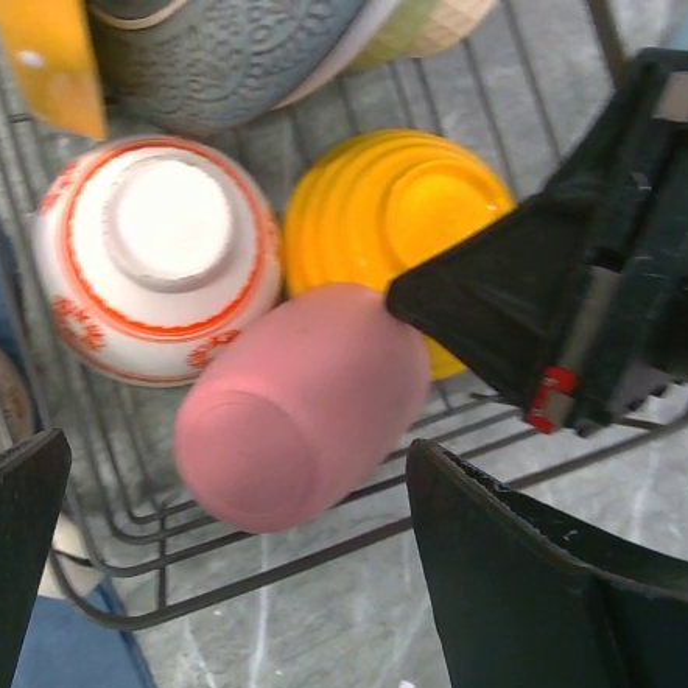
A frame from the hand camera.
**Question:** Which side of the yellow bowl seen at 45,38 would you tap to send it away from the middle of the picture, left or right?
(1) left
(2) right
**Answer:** 2

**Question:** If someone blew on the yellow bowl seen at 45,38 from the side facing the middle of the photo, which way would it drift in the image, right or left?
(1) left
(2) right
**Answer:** 1

